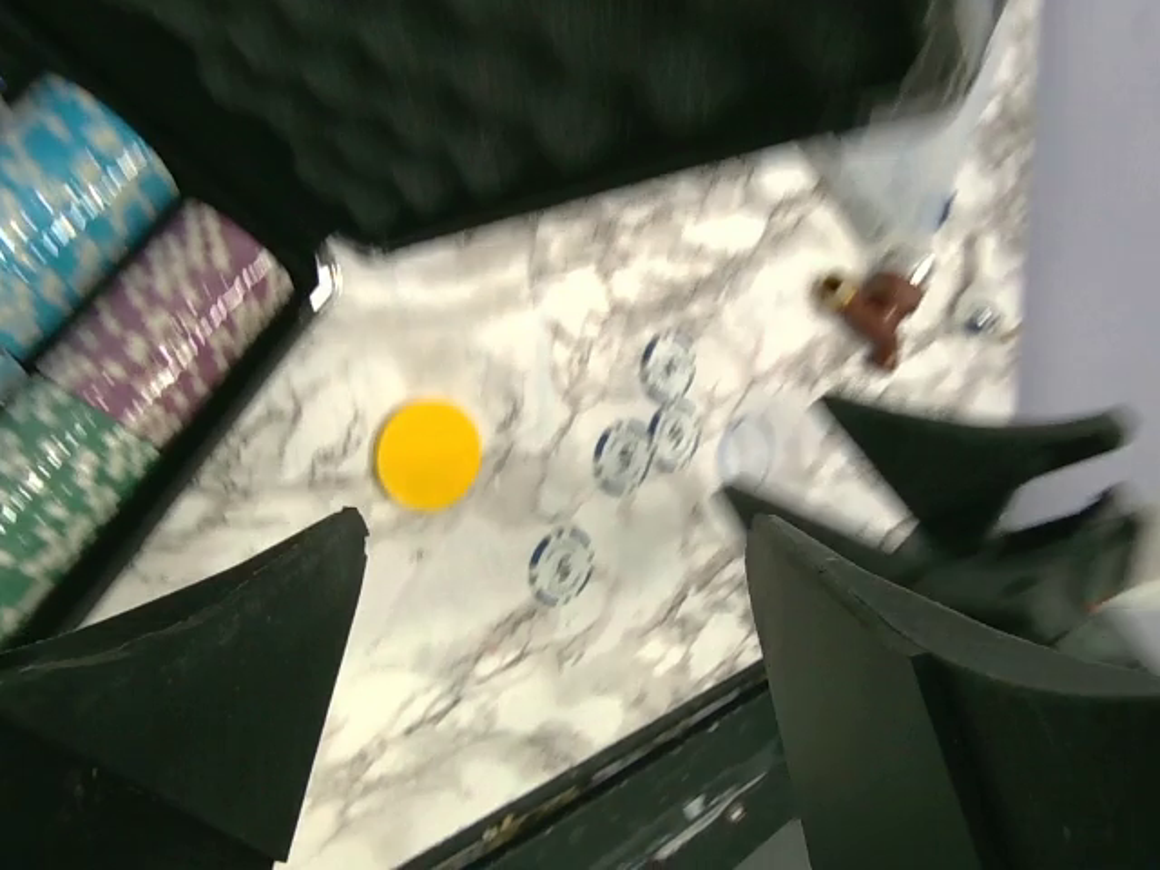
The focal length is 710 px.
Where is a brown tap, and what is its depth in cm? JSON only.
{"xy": [872, 307], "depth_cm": 49.6}
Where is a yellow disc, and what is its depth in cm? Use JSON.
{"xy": [428, 452], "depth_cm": 31.6}
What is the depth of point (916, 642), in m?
0.08
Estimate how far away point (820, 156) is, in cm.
45.1
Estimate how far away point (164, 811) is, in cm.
8.0
